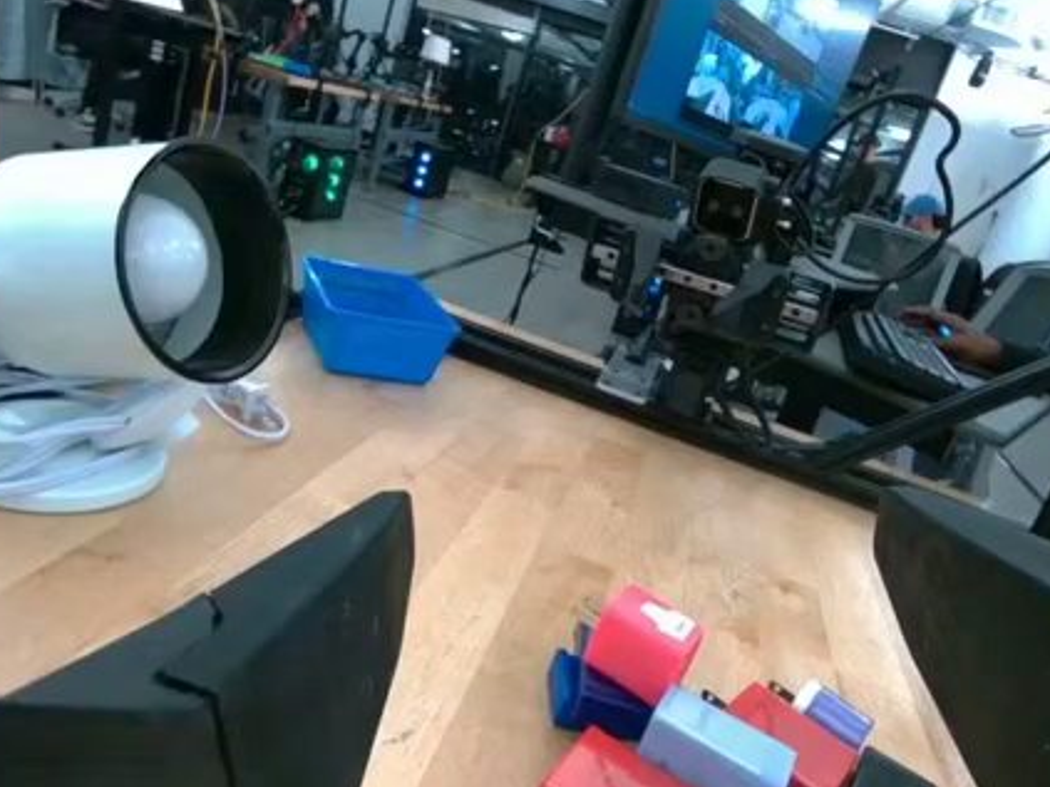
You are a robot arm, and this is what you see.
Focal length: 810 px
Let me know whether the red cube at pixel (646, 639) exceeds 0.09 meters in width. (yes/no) No
